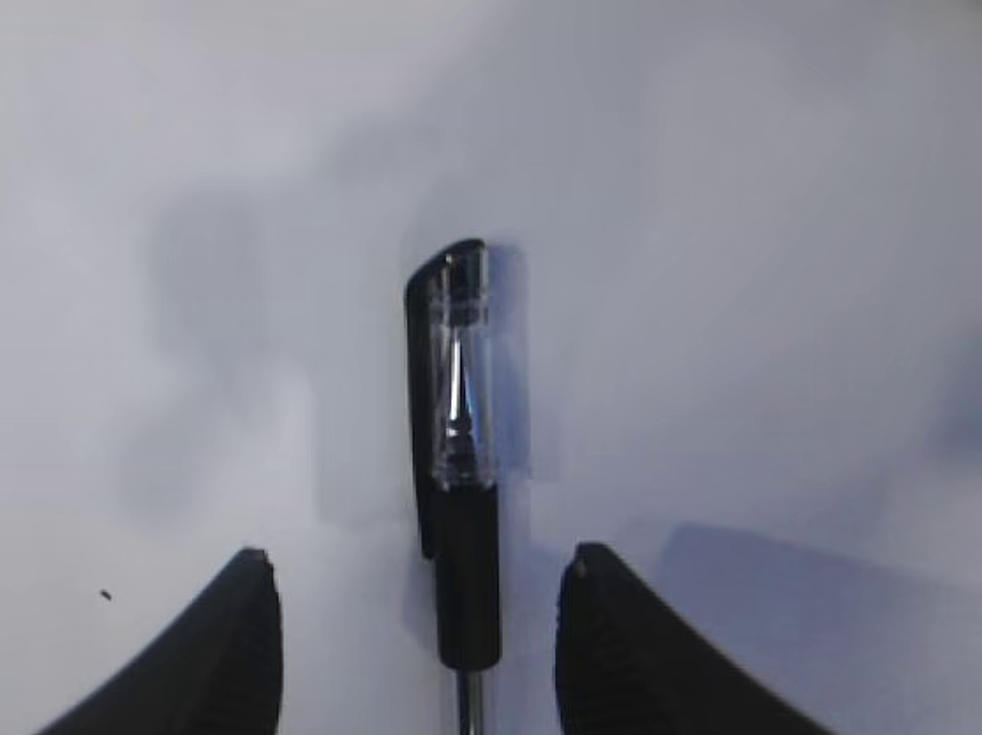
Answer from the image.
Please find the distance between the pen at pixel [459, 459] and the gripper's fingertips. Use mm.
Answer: My estimate: 19 mm.
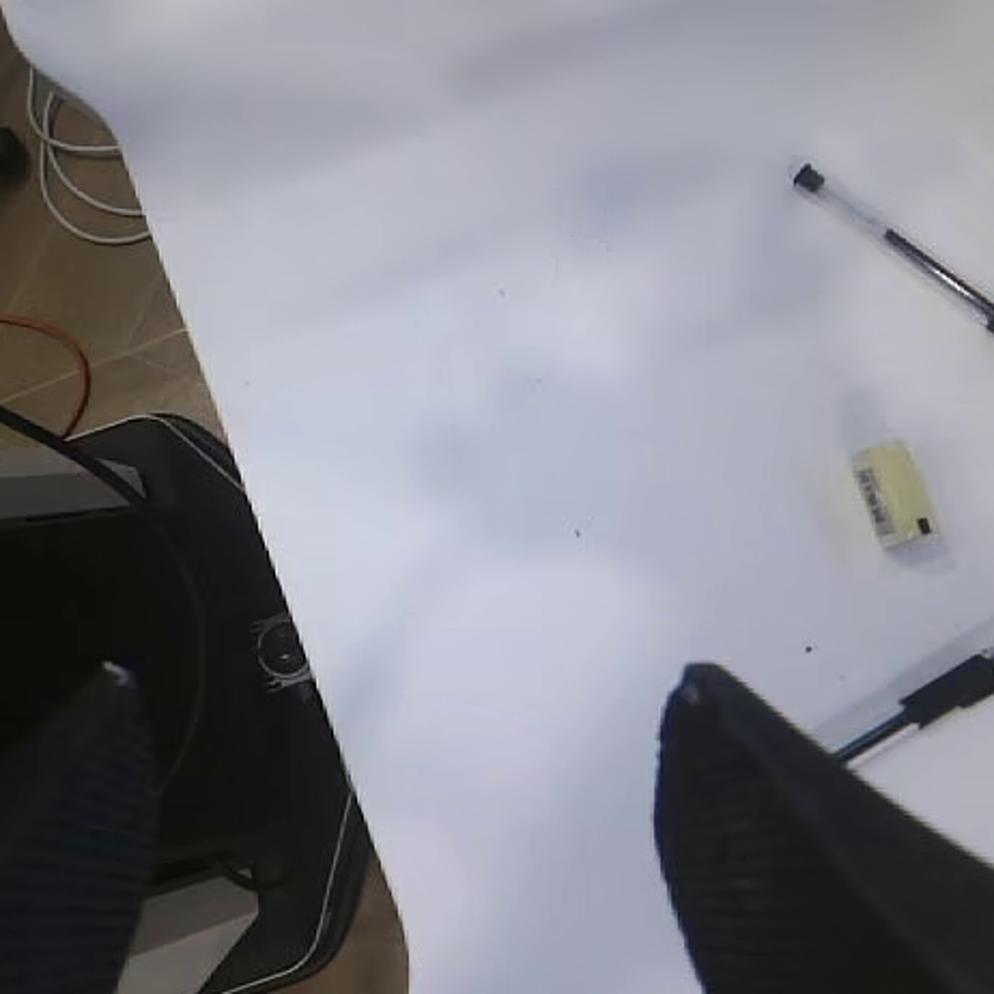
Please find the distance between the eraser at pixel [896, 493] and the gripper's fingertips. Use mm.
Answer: My estimate: 269 mm.
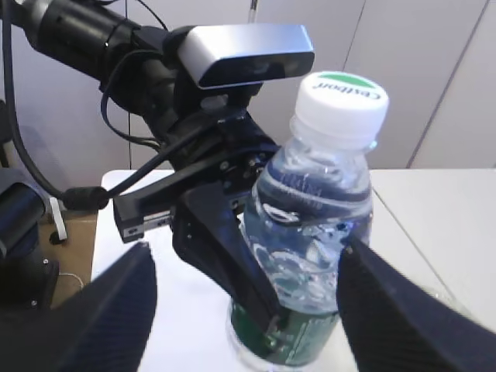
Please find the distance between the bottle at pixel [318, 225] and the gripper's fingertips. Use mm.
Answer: My estimate: 76 mm.
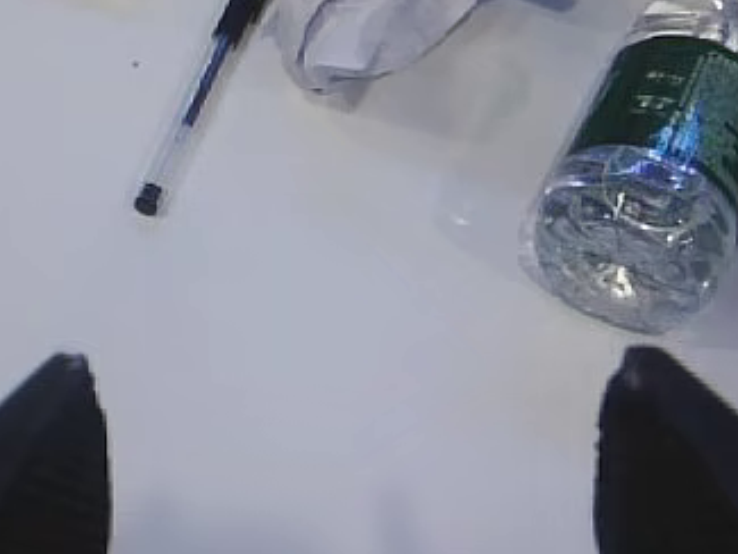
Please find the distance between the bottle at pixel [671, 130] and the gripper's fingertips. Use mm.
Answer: My estimate: 244 mm.
